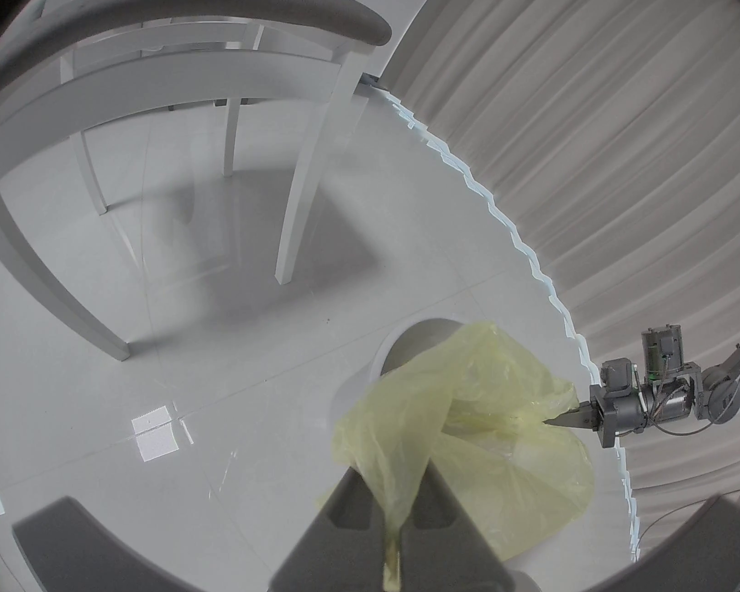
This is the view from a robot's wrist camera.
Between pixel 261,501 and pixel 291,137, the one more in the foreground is pixel 261,501.
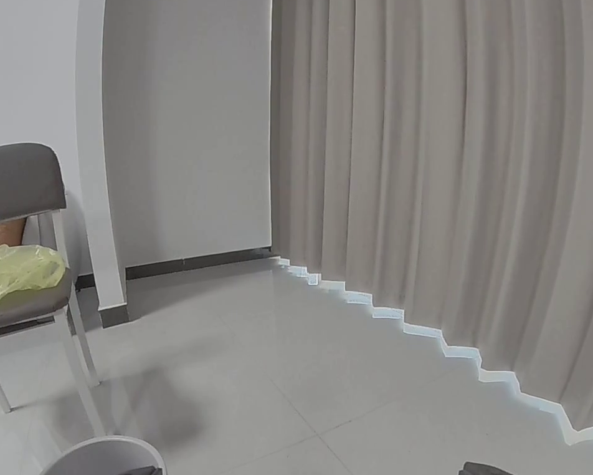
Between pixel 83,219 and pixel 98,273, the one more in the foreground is pixel 98,273.
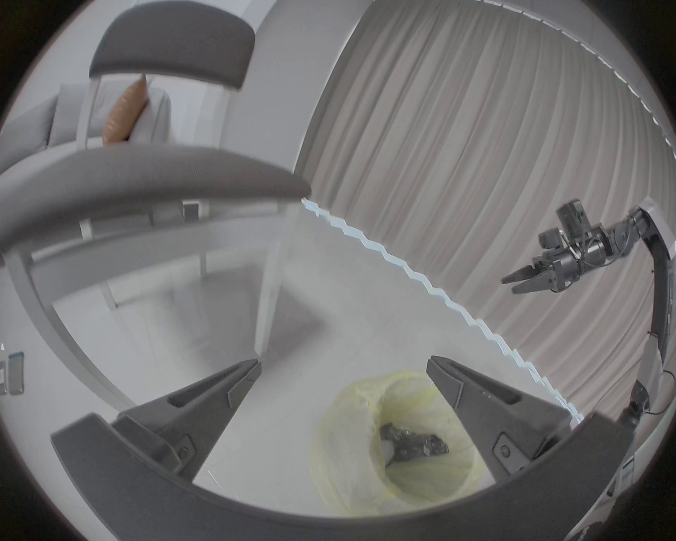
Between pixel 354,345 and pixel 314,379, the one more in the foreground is pixel 314,379.
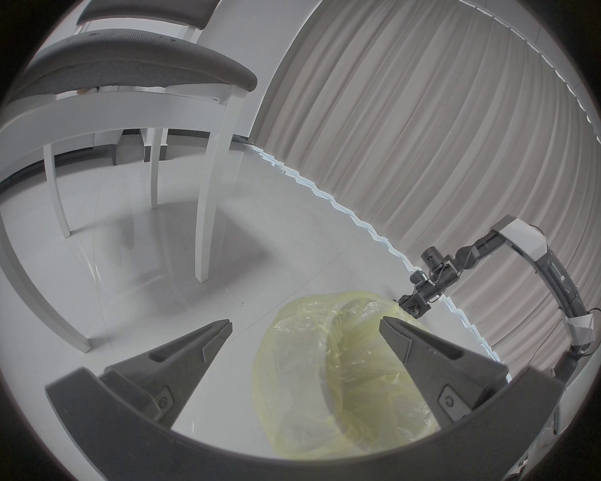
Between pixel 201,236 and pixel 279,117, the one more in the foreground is pixel 201,236.
